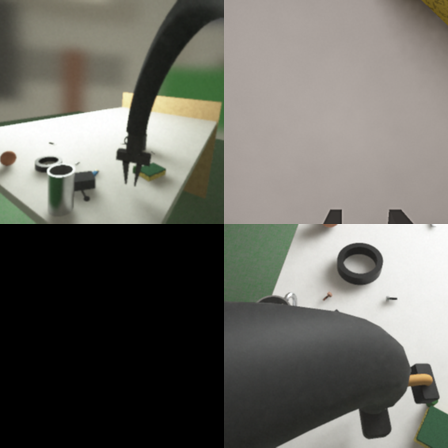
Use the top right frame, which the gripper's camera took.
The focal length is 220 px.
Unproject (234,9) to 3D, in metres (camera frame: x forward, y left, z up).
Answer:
(0.111, 0.046, 0.045)

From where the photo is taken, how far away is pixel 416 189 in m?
0.121

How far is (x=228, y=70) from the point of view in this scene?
116mm

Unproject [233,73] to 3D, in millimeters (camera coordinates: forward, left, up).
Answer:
(116, 51, 18)

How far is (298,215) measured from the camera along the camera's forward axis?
12.9 centimetres

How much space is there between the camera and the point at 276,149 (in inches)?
4.80

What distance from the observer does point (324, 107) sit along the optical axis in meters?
0.116

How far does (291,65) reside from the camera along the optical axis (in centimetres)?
11.3

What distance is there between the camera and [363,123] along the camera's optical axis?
0.380 ft

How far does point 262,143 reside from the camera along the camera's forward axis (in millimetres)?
122

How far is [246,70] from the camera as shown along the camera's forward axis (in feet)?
0.378
